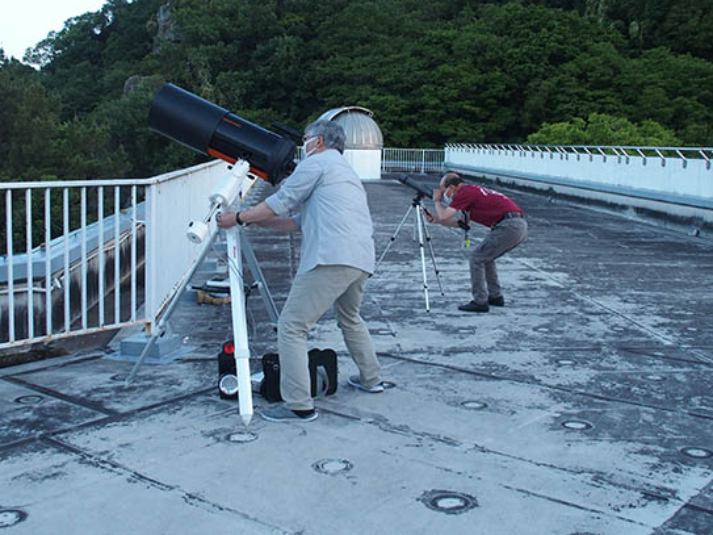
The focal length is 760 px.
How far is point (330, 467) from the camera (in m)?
3.494
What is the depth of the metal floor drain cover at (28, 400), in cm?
442.2
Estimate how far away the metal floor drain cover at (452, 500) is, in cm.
315.6
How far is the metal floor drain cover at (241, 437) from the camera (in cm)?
385.9
